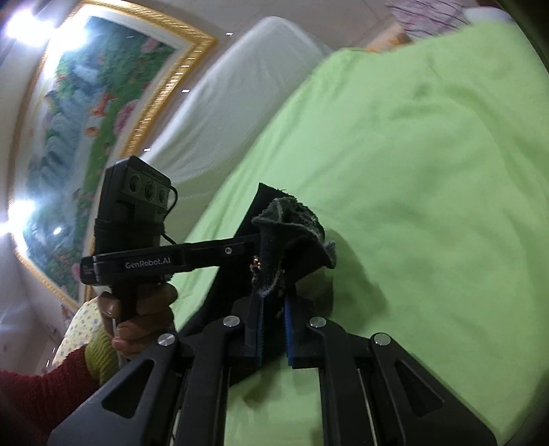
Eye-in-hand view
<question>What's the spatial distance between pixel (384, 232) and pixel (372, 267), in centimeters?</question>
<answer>roughly 2.5 centimeters</answer>
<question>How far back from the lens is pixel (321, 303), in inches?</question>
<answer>roughly 5.4 inches</answer>
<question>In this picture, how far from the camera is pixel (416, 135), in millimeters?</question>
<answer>roughly 130 millimeters</answer>
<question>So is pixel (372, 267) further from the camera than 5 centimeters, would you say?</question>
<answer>yes</answer>
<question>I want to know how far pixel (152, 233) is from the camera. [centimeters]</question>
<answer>roughly 16.0 centimeters</answer>
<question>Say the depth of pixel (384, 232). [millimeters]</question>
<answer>roughly 127 millimeters</answer>
